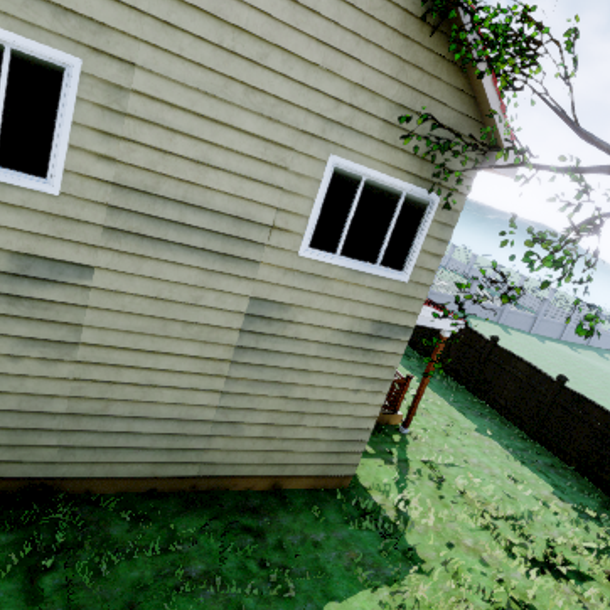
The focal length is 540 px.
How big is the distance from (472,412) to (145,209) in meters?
12.5

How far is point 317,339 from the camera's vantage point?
824 cm

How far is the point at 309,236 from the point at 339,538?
474cm

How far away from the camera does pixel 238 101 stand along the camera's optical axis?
21.6 ft

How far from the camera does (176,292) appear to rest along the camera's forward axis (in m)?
7.07

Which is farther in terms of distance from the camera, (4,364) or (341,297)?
(341,297)

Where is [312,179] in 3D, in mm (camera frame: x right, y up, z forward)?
(121, 1620, 7299)

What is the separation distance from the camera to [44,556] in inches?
250

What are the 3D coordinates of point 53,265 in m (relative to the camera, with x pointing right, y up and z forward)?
(-2.85, 0.42, 6.37)

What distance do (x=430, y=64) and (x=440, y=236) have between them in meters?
2.43

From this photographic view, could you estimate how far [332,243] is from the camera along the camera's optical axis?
783 centimetres

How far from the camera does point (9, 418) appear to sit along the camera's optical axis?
6772 mm

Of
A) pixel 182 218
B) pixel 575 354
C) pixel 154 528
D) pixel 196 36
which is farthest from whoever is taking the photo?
pixel 575 354

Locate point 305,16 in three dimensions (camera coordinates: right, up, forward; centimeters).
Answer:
(3, 329, 654)

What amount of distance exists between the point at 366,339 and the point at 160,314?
10.8 ft

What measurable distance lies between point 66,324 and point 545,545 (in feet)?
30.7

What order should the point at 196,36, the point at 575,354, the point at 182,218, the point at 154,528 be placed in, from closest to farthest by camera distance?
the point at 196,36 < the point at 182,218 < the point at 154,528 < the point at 575,354

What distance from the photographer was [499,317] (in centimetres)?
3401

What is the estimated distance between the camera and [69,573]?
245 inches

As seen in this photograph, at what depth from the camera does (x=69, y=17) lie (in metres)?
5.67

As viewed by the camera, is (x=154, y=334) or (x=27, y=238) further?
(x=154, y=334)

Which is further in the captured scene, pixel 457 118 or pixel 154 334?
pixel 457 118

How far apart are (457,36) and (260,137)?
9.80 ft
